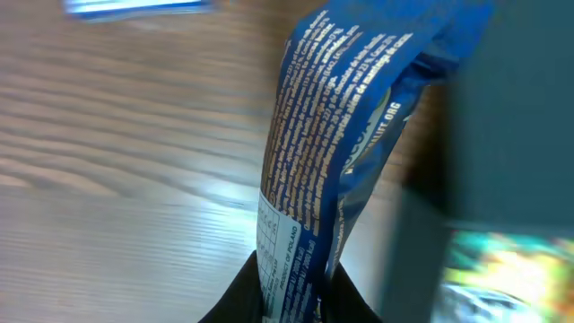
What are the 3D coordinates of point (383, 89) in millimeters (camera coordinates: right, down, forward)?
(18, -14, 54)

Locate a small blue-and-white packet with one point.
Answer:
[134, 7]

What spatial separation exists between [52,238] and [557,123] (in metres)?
0.330

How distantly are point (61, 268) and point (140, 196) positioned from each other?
0.292ft

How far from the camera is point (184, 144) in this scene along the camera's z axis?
202 millimetres

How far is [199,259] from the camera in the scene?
22.3 centimetres

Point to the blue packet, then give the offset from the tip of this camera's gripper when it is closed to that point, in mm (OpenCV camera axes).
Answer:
(336, 135), offset (10, -39, -38)

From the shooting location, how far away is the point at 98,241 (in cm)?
21.7

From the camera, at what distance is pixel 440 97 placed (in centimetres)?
20.0

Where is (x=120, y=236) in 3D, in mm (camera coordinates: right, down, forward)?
(-127, 56, 217)

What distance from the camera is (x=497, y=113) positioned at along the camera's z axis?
14.6cm

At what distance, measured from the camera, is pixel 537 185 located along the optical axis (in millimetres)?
139

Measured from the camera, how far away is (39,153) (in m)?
0.200

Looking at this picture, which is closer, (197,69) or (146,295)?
(197,69)

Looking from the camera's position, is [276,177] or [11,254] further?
[11,254]

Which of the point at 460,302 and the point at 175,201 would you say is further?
the point at 175,201

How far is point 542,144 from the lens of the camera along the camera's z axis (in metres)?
0.144

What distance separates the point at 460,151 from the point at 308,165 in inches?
4.43

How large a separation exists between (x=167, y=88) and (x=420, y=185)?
0.189 metres
